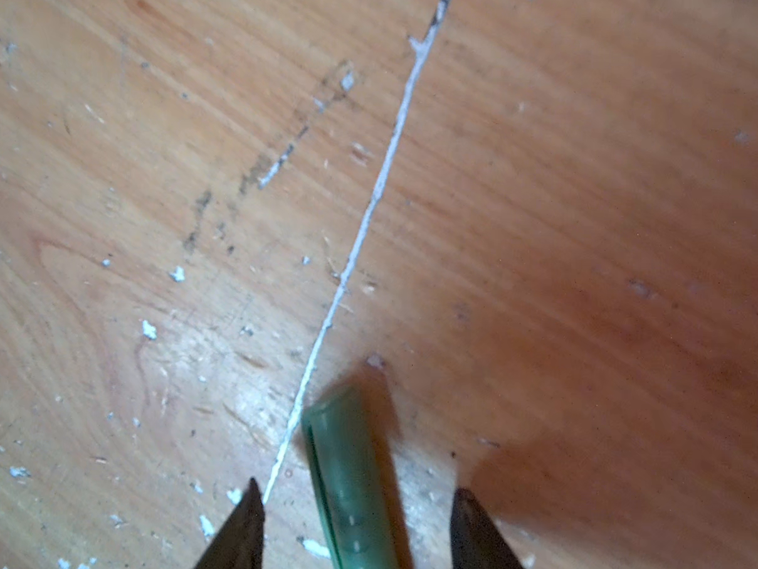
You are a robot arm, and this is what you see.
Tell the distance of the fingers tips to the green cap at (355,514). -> 0.004 m.
